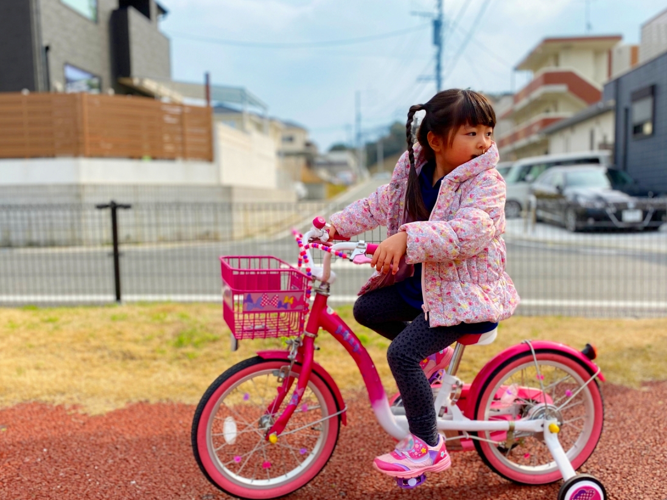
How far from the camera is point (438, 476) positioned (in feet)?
9.46

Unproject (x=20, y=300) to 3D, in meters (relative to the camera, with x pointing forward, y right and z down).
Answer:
(7.05, -3.76, 0.60)

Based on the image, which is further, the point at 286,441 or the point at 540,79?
the point at 540,79

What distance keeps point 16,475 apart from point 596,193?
43.1 feet

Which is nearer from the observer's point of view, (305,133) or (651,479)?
(651,479)

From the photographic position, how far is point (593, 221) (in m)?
10.4

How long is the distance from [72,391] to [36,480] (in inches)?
50.2

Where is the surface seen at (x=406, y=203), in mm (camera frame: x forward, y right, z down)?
(2444, 306, -194)

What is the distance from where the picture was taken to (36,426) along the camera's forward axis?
347cm

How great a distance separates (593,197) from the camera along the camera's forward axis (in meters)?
13.1

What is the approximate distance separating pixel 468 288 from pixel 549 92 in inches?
1443

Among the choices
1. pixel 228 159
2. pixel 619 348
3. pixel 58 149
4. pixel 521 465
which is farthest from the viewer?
pixel 228 159

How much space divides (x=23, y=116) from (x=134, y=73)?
6.76 m

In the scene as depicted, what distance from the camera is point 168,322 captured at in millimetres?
5407

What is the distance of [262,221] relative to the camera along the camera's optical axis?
33.1 feet

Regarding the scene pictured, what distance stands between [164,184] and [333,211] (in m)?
8.20

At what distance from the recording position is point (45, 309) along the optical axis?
20.3 feet

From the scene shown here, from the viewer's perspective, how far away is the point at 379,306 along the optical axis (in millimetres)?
2561

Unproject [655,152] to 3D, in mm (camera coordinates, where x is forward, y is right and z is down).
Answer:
(18424, 10135, -3053)

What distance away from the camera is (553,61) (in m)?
39.4

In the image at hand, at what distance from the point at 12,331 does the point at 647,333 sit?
561 centimetres

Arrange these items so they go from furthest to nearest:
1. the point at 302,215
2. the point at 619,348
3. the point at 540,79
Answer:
1. the point at 540,79
2. the point at 302,215
3. the point at 619,348

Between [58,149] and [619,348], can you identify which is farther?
[58,149]
